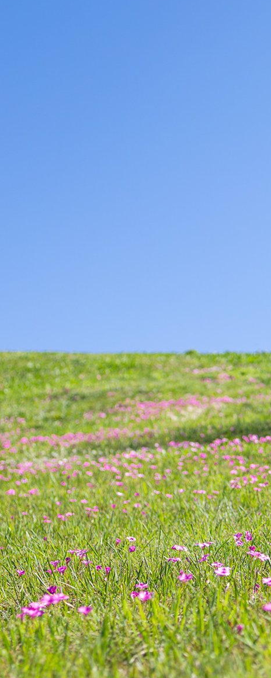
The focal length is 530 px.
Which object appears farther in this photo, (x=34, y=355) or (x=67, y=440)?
(x=34, y=355)

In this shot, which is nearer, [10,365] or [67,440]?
[67,440]

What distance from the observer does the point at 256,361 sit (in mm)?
25545

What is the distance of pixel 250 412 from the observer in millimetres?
13382

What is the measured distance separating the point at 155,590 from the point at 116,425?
1026 centimetres

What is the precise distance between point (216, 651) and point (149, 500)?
3944 millimetres

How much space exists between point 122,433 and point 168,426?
113 cm

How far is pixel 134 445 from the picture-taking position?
35.9 feet

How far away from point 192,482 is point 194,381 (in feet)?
43.1

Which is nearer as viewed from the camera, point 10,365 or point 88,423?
point 88,423

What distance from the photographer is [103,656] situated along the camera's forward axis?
2.54 m

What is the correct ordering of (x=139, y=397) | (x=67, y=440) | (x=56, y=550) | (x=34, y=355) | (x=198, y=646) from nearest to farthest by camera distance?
(x=198, y=646) < (x=56, y=550) < (x=67, y=440) < (x=139, y=397) < (x=34, y=355)

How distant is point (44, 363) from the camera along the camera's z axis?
1068 inches

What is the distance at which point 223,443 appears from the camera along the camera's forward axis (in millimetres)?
10147

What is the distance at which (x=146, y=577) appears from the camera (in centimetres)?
354

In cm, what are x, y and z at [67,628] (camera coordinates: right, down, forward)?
(-36, 155, 285)

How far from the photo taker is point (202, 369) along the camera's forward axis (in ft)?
77.2

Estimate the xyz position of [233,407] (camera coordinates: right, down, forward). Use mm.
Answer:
(2683, 1889, 14616)

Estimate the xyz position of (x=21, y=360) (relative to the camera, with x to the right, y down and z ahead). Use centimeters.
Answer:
(-602, 120, 2808)

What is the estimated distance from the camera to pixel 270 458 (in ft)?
27.1

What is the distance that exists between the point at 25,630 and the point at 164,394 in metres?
14.8

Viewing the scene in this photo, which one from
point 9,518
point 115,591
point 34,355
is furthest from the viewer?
point 34,355

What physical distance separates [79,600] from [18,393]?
18.7 meters
